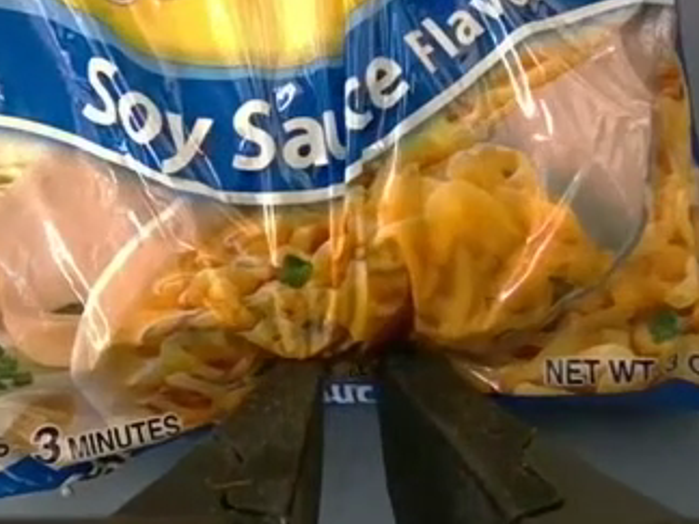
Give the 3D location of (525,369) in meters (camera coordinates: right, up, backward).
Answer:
(0.024, -0.015, -0.100)

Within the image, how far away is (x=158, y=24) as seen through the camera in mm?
100

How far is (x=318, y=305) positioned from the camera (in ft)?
0.32

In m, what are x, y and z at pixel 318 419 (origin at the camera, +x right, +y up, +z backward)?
(-0.004, -0.019, -0.084)

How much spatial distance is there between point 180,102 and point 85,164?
0.02 meters

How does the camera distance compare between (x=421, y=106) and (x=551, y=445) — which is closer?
(x=551, y=445)

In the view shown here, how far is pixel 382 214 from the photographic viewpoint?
97 millimetres

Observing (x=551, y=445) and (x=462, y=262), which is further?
(x=462, y=262)

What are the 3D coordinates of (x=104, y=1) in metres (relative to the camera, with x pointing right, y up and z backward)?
(-0.036, 0.039, -0.100)

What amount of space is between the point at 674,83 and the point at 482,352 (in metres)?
0.05

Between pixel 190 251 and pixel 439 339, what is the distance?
1.45 inches

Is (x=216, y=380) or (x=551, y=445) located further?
(x=216, y=380)

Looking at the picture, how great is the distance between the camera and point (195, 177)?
3.88 inches

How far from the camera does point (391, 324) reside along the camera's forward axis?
0.10 metres

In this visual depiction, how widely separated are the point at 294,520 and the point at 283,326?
0.122 feet

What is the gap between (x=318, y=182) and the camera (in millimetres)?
98

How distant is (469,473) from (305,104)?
0.178ft

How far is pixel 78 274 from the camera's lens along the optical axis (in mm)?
99

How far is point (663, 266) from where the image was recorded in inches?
3.84

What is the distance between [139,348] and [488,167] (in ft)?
0.18

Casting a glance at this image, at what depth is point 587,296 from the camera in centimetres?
9.8
